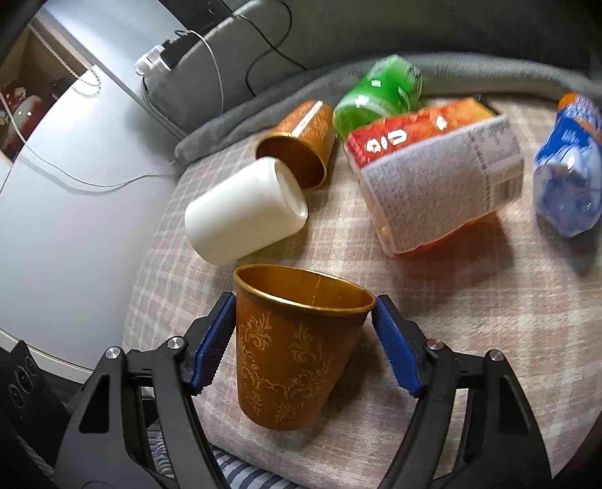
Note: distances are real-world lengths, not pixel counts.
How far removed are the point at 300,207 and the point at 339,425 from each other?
6.86 inches

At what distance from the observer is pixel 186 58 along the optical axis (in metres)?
0.266

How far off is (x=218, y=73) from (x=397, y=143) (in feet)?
1.184

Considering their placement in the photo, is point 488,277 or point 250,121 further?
point 250,121

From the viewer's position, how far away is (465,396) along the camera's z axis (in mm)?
87

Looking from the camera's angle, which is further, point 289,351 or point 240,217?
point 240,217

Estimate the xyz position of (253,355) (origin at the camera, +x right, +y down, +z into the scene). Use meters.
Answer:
(-0.021, 0.049, 0.092)

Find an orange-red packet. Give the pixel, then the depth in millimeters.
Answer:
(436,165), 88 millimeters

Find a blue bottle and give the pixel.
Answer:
(567, 165)

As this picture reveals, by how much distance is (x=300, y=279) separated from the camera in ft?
0.458

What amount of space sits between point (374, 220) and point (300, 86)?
0.270 metres

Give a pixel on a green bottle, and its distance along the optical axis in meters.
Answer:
(376, 98), 0.154 meters

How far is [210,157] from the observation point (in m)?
0.411

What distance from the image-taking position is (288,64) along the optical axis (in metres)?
0.262

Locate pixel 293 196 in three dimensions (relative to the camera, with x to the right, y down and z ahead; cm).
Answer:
(-0.6, -3.9, 18.8)

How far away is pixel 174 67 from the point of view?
0.285 metres

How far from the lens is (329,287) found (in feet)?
0.449

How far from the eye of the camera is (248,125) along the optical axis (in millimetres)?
344

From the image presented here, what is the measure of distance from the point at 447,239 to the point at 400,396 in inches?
4.25

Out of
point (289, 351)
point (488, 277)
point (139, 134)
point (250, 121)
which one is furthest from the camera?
point (139, 134)
